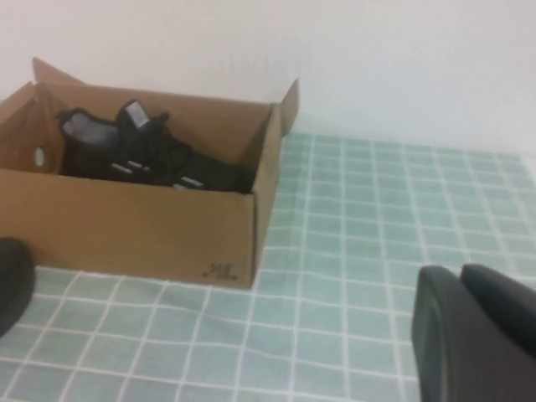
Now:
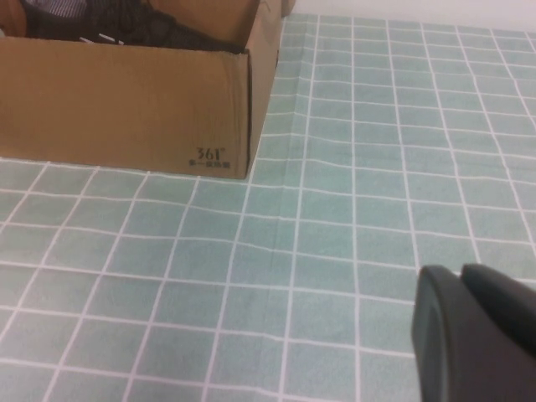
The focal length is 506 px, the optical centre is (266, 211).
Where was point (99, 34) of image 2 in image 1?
[128, 161]
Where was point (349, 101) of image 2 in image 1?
[339, 217]
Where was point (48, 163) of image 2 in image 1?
[81, 272]
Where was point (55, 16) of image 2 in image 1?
[91, 142]
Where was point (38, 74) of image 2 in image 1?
[84, 205]
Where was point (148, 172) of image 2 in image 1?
[167, 282]
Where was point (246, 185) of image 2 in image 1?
[251, 295]
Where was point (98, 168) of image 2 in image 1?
[124, 277]
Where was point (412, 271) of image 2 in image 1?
[394, 380]
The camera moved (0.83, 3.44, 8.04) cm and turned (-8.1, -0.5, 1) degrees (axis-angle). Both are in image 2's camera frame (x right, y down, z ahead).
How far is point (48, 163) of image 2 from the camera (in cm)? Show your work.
In image 1: (81, 272)
Lens distortion: small
With the camera's turn undone = (81, 272) rotated by (8.1, 0.5, -1) degrees = (88, 203)
Parallax in x = 88 - 48 = 40 px
Pixels from centre = 88 - 266 = -178 px
Depth = (focal length × move right - pixels from centre × move ahead) / parallax = (506 × 0.83 - (-178) × 8.04) / 40 = (419.98 - (-1431.12)) / 40 = 1851.1 / 40 = 46.3 cm
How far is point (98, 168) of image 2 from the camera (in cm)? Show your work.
In image 1: (124, 277)
Lens distortion: small
With the camera's turn undone = (124, 277) rotated by (8.1, 0.5, -1) degrees = (131, 207)
Parallax in y = 207 - 168 = 39 px
Pixels from centre = 207 - 211 = -4 px
Depth = (focal length × move down - pixels from centre × move ahead) / parallax = (506 × 3.44 - (-4) × 8.04) / 39 = (1740.64 - (-32.16)) / 39 = 1772.8 / 39 = 45.5 cm
